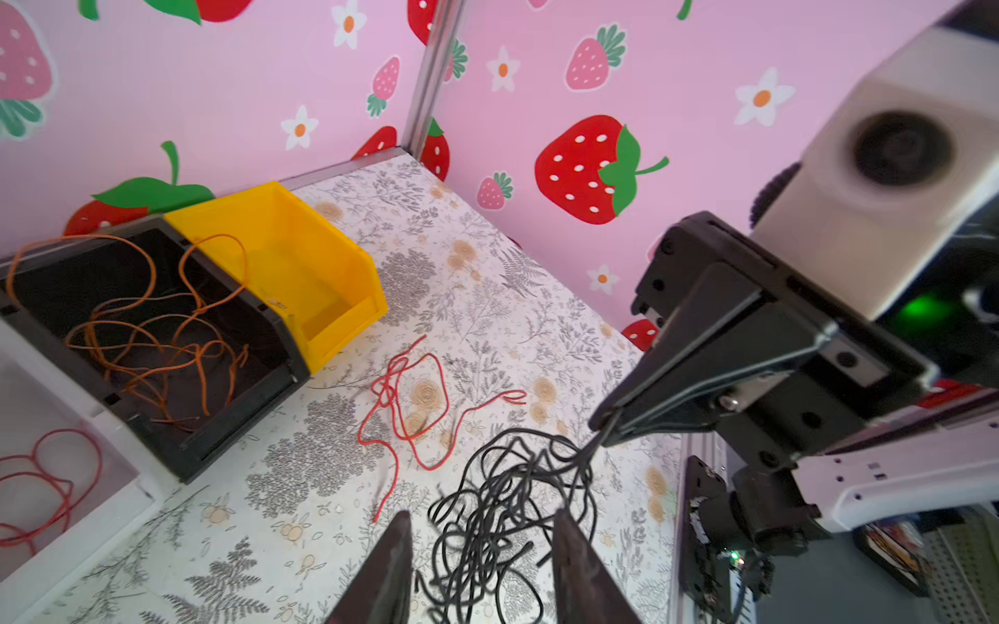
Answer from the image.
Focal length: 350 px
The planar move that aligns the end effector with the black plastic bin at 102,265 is 31 centimetres to the left and 0 centimetres up.
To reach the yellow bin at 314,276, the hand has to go left.
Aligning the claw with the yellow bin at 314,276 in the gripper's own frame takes 21 centimetres to the left and 6 centimetres down.
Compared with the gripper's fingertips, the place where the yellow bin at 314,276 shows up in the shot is higher.
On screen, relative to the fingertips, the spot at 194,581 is lower.
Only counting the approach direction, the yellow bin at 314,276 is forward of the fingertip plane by 36 centimetres.
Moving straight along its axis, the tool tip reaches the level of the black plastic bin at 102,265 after 22 centimetres.
